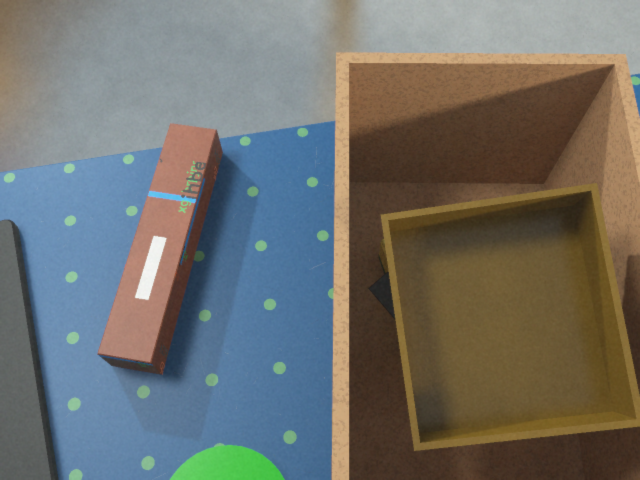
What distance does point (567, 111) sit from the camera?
507mm

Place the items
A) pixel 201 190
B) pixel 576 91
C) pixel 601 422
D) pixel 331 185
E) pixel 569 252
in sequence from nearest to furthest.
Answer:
1. pixel 601 422
2. pixel 569 252
3. pixel 576 91
4. pixel 201 190
5. pixel 331 185

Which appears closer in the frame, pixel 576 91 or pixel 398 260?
pixel 398 260

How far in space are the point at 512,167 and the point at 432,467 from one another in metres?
0.262

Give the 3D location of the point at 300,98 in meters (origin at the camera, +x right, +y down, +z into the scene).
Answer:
(-0.047, -0.338, 1.591)

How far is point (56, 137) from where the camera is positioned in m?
1.554

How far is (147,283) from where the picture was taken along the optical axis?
535 mm

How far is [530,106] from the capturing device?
502 millimetres

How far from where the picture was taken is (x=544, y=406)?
1.342ft

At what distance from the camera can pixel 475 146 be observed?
554mm

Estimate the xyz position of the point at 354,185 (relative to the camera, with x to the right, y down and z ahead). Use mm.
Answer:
(32, -50, 611)

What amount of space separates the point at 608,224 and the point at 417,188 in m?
0.186

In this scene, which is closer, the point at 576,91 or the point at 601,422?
the point at 601,422

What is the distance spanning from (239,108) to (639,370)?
1291 millimetres

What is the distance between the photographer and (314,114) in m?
1.571

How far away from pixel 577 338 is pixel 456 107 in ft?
0.637

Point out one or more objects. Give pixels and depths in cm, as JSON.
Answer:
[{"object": "box", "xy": [162, 251], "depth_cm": 54.6}]

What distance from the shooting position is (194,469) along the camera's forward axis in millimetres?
509
